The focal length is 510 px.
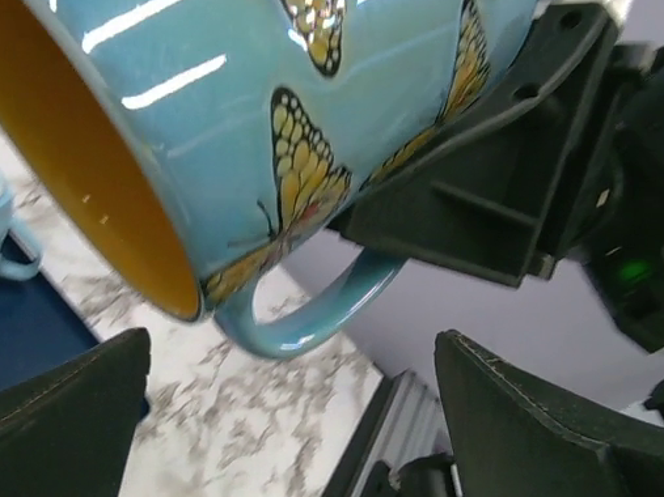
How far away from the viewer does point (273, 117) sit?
0.260 ft

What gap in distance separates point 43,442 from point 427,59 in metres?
0.100

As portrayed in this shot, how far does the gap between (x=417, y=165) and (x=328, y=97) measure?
6.0 cm

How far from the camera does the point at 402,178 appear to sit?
0.462ft

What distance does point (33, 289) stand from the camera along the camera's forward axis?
496mm

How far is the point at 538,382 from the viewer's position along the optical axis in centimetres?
10.1

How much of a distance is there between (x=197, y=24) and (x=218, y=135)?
1.5 cm

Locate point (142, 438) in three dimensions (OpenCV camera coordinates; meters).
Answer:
(-0.183, 0.183, 0.476)

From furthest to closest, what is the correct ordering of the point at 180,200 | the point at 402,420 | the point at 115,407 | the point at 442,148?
1. the point at 402,420
2. the point at 442,148
3. the point at 115,407
4. the point at 180,200

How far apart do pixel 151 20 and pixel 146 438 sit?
49.1cm

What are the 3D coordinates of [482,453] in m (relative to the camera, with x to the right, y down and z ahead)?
(0.031, 0.043, 0.106)

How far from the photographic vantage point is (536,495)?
8.1 centimetres

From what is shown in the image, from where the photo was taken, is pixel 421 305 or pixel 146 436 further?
pixel 421 305

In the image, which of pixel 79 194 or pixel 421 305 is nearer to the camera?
pixel 79 194

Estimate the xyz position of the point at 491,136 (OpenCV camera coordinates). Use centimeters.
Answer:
(5.0, -3.5, 16.3)

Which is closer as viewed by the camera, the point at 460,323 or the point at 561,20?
the point at 561,20

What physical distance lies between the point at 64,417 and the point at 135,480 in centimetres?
41.6

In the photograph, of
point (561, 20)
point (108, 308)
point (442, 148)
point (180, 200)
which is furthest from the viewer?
point (108, 308)

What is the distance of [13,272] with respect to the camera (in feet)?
1.557

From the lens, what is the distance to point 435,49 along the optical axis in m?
0.103

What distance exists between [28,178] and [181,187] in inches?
23.98

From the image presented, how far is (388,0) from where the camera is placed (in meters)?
0.090

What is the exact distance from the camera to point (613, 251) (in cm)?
27.9
